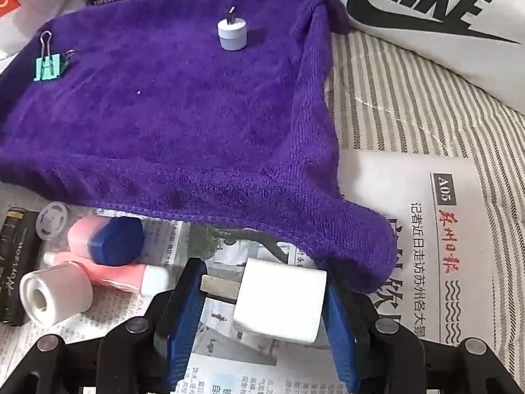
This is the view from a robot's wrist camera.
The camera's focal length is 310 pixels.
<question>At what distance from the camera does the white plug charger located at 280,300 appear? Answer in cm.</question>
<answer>roughly 9.8 cm</answer>
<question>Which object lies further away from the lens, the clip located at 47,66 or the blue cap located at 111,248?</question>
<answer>the clip</answer>
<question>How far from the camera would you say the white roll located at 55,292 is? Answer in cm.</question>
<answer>roughly 11.4 cm</answer>
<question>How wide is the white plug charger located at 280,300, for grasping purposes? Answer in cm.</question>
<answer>roughly 2.9 cm</answer>
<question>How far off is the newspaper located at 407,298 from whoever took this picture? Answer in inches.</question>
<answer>roughly 5.3 in</answer>
